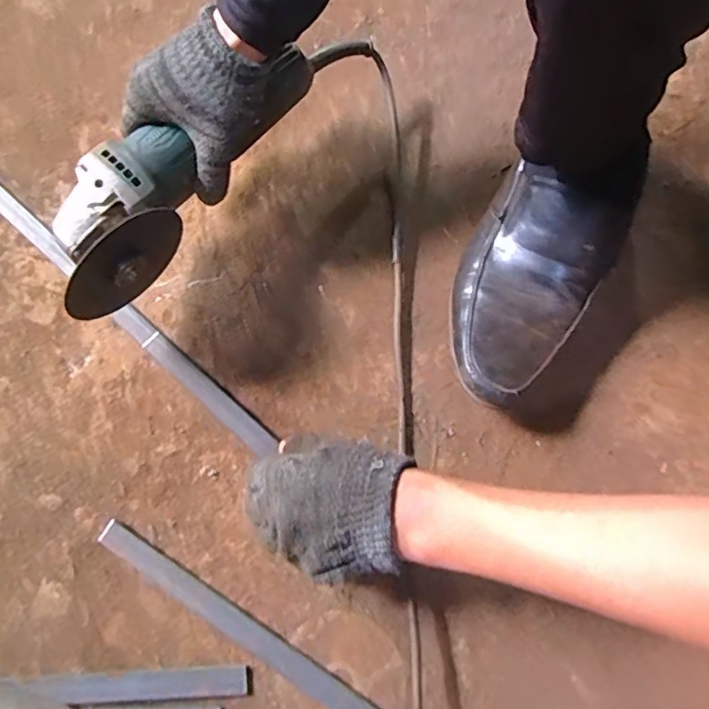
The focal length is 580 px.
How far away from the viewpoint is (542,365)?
0.444m

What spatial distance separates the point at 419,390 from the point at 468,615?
0.557 ft

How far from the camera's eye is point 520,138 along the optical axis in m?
0.388

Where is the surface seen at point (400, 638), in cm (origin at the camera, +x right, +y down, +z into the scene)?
(3.2, 20.6, 43.8)

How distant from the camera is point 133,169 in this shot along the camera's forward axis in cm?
39.4

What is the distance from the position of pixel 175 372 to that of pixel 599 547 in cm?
33.6

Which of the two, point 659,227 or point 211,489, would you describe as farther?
point 659,227

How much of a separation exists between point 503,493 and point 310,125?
0.374m

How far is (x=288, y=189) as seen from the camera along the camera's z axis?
521 millimetres

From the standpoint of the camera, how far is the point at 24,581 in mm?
442

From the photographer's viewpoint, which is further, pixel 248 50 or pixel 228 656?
pixel 228 656

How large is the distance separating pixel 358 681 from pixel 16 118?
0.581m

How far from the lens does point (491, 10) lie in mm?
565

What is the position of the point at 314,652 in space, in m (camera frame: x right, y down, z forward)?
(-0.031, 0.218, 0.439)

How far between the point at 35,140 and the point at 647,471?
2.005 ft

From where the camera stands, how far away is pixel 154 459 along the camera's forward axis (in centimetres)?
46.7

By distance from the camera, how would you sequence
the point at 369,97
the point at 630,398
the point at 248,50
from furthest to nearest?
the point at 369,97, the point at 630,398, the point at 248,50

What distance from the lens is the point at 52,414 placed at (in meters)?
0.471

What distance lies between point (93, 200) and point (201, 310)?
0.133 meters

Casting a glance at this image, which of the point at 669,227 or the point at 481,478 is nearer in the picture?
the point at 481,478

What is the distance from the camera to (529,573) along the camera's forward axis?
0.315 metres

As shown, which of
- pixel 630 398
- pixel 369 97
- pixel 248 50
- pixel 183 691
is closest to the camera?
pixel 248 50

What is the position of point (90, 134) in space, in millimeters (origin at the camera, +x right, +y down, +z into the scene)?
(-255, -213, 533)
